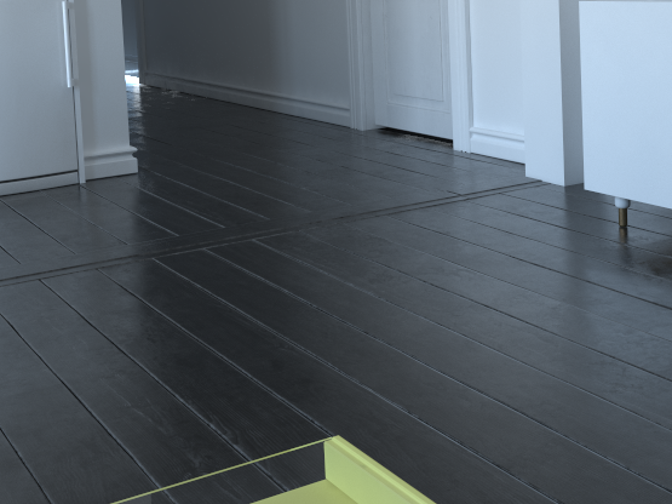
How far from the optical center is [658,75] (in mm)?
3117

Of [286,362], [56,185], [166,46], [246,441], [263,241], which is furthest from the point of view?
[166,46]

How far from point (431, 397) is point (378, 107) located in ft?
11.5

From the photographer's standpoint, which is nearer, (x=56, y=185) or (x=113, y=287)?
(x=113, y=287)

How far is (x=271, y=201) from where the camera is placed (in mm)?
4078

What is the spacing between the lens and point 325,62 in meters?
5.90

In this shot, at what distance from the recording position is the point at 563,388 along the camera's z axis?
228 centimetres

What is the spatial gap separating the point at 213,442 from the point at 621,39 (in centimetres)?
185

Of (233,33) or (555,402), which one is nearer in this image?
(555,402)

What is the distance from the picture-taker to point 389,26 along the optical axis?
5.38 meters

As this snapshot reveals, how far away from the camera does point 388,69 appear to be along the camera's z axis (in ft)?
17.9

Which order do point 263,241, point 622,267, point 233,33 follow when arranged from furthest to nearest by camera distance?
point 233,33
point 263,241
point 622,267

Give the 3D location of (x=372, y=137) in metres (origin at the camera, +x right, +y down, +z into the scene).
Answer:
(0.18, -0.57, 5.41)

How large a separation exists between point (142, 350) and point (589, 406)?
104 cm

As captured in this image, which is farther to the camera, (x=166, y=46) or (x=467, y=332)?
(x=166, y=46)

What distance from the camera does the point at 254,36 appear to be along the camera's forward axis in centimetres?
660

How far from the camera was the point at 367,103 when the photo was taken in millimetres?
5608

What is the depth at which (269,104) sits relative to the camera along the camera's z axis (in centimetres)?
653

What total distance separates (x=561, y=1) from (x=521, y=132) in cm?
77

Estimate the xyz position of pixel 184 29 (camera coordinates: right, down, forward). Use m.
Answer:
(-1.10, -1.58, 7.56)

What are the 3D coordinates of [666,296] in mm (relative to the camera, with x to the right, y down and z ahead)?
(845, 108, 2810)

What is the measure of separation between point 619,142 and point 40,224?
2.03 m

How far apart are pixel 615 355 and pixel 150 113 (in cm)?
472
